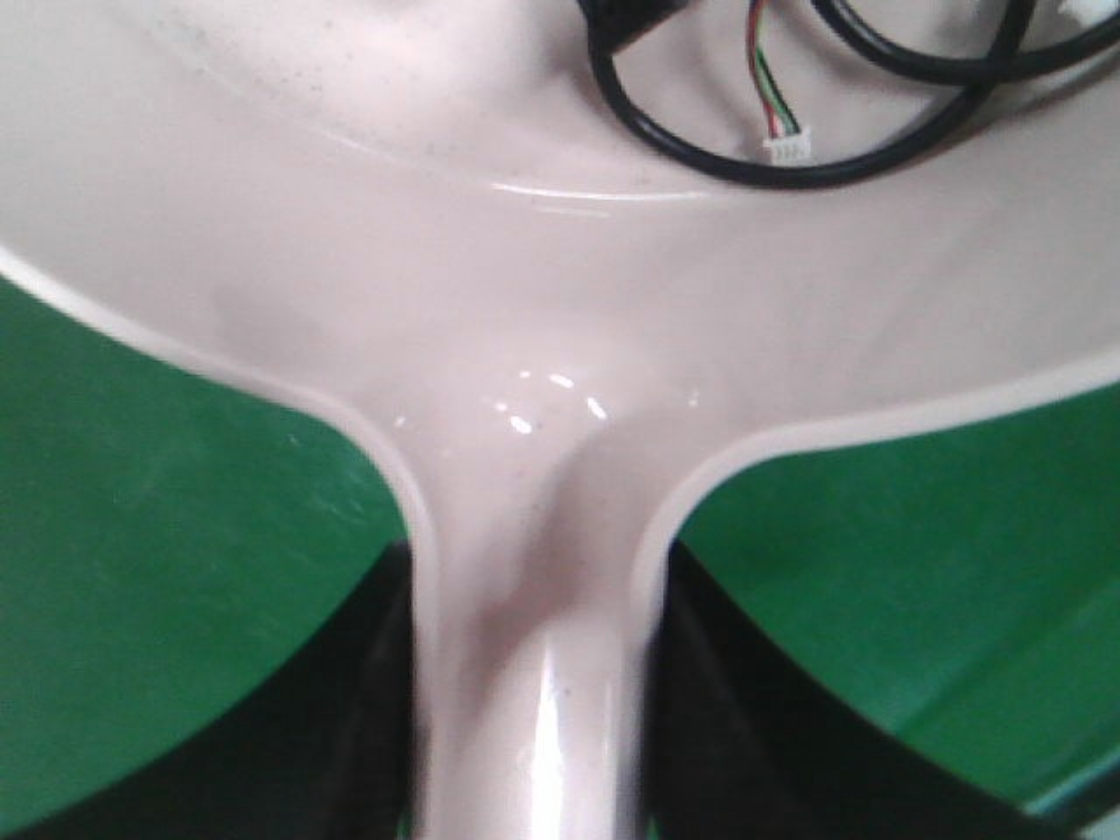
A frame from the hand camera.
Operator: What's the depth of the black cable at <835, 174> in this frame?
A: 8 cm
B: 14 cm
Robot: B
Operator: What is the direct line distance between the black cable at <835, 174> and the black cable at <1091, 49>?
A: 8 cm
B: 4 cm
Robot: B
